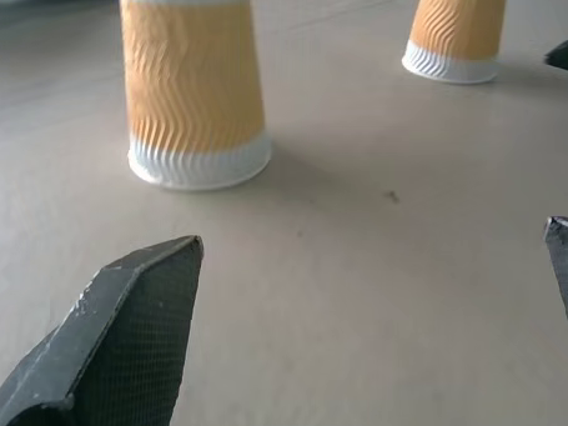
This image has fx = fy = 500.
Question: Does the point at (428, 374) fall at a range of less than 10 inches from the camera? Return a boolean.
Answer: True

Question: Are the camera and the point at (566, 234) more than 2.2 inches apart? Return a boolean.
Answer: True

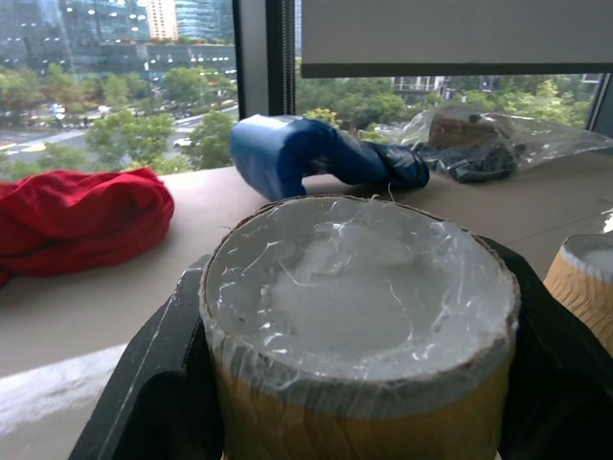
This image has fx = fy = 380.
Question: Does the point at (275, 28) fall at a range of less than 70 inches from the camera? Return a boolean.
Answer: True

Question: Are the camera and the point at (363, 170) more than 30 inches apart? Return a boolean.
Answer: False

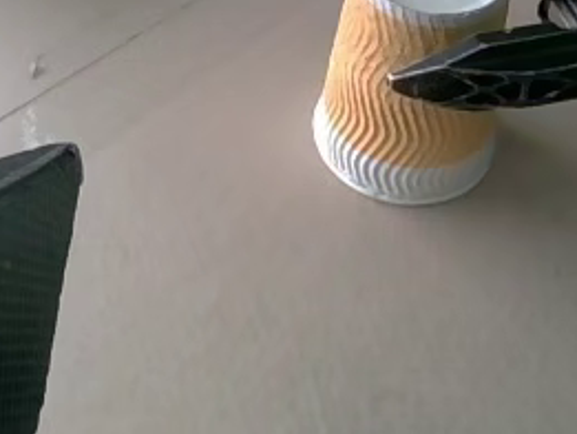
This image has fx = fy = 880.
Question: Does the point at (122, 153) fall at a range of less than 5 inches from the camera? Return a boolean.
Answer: False

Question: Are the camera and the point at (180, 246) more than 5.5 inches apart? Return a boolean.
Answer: True

